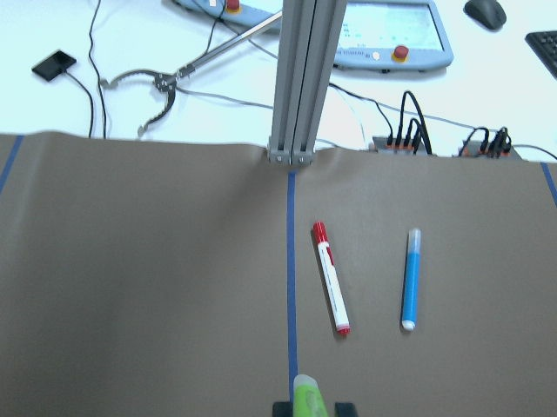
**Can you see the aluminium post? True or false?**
True.

